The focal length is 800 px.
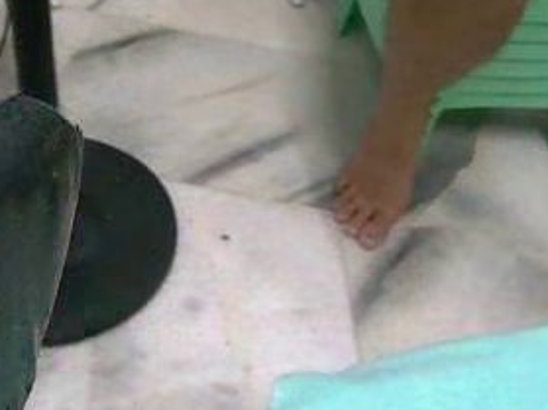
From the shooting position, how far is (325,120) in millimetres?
1137

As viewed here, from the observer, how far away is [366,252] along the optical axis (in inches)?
39.74

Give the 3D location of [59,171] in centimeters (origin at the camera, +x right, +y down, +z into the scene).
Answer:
(-2.5, -0.4, 9.1)

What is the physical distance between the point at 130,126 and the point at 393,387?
0.708 m

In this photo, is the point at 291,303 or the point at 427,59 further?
the point at 291,303

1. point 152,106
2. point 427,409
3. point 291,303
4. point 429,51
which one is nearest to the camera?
point 427,409

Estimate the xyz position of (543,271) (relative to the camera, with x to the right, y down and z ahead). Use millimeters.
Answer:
(344, 84, 1036)

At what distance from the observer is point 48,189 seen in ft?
0.283

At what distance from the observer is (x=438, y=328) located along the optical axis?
0.961 metres

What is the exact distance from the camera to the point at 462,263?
1024 mm

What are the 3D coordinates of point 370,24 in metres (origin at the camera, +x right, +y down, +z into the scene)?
(0.141, -0.268, 1.156)

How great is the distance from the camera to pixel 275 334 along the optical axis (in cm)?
92.0

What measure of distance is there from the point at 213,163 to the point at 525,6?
49.3 cm

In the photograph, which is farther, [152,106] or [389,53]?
[152,106]

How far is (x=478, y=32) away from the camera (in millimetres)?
716

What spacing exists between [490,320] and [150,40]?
0.626 m

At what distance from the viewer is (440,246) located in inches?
40.77

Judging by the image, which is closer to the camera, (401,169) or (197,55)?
(401,169)

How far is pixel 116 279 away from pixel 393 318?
0.325 metres

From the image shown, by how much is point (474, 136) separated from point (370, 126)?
0.271 m

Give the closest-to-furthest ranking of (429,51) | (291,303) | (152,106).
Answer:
1. (429,51)
2. (291,303)
3. (152,106)

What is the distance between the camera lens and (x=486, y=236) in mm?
1057

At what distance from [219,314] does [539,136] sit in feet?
1.891
